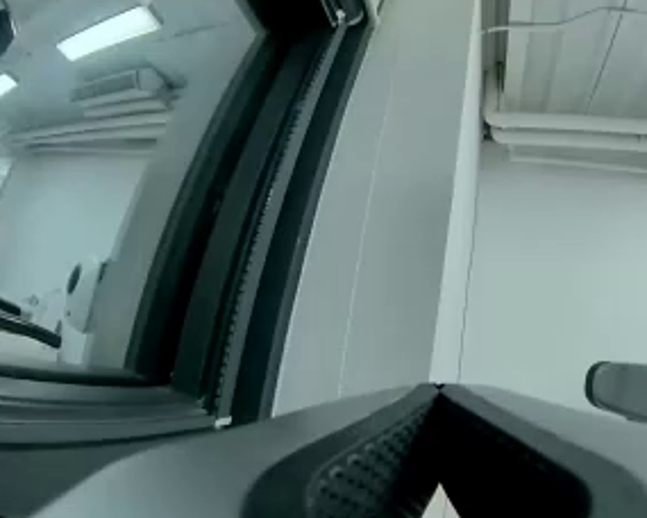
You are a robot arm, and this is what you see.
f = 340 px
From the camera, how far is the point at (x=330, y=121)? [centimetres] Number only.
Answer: 59.3
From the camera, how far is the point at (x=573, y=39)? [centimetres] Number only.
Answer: 125.7
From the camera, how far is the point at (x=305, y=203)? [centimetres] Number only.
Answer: 56.3
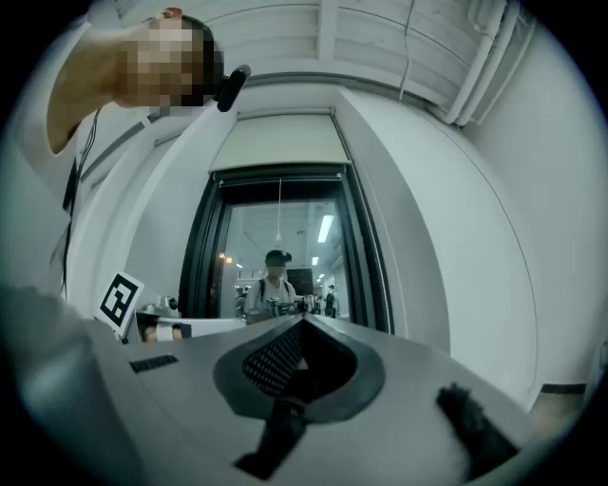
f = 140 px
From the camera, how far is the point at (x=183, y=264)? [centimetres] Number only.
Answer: 45.9
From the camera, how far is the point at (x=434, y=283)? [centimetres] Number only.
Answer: 25.0
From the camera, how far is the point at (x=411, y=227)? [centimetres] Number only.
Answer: 32.9
